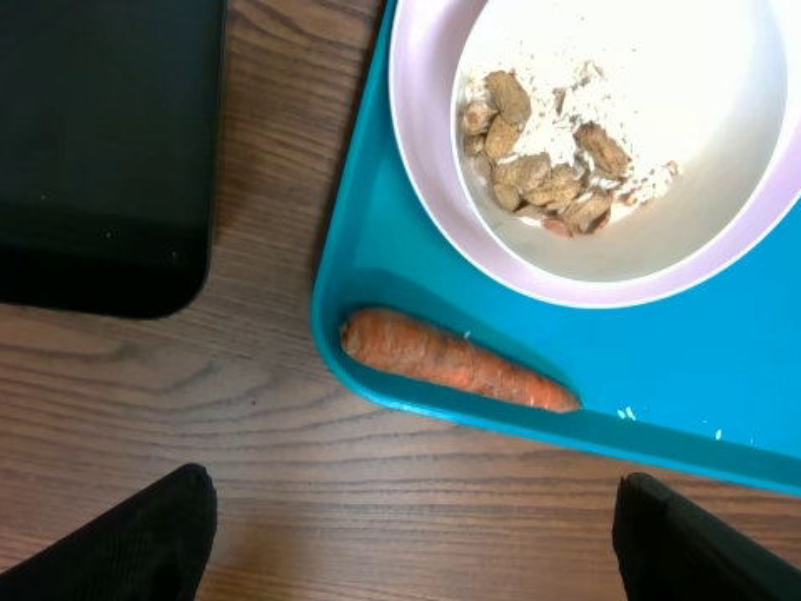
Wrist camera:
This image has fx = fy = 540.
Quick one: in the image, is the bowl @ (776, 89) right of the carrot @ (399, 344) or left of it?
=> right
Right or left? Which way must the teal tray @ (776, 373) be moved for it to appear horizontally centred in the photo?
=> left
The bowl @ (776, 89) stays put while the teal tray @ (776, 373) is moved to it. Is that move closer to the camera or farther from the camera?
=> closer
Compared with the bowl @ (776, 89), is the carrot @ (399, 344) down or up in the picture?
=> down
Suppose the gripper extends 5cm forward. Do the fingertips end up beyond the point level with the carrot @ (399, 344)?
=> no
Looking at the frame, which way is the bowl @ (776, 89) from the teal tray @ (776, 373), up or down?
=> up
